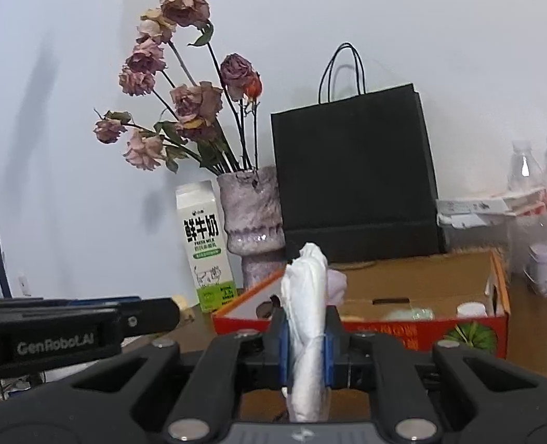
Operator: Which is the closer of the two, pixel (266, 310) or pixel (87, 205)? Use a full sentence.
Robot: Comparing pixel (266, 310) and pixel (87, 205), the smaller distance from the camera belongs to pixel (266, 310).
Operator: how far away is pixel (527, 42) from the camera in this shot
(Unit: m) Use a full sentence.
Robot: Pixel (527, 42) lies at roughly 0.494m from the camera.
Operator: With pixel (314, 281) as zero, what's the depth of pixel (371, 218), in m? Use a full sentence.
Robot: Along the optical axis, pixel (371, 218) is offset behind pixel (314, 281) by 0.444m.
